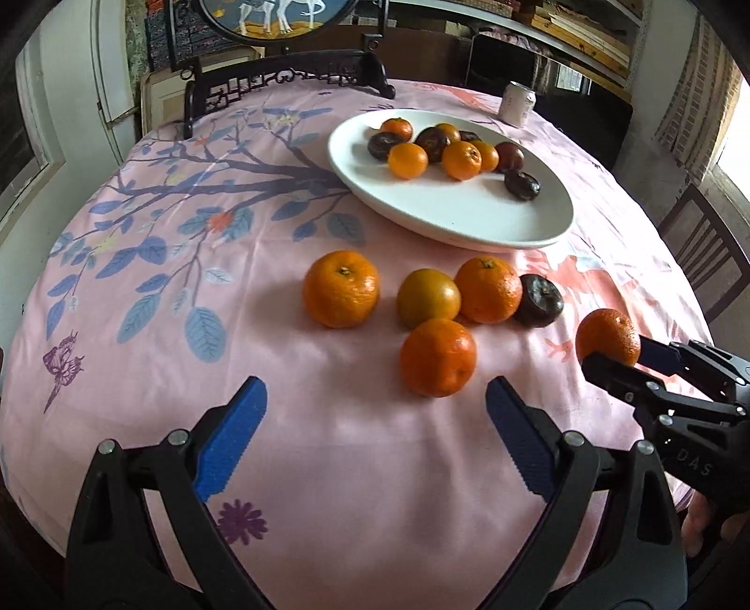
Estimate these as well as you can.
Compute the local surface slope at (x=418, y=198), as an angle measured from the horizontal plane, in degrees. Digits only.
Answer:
2
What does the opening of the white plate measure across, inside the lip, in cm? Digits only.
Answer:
24.3
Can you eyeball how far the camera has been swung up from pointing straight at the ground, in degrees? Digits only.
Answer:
34
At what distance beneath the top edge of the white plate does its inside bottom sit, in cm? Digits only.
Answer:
2.9
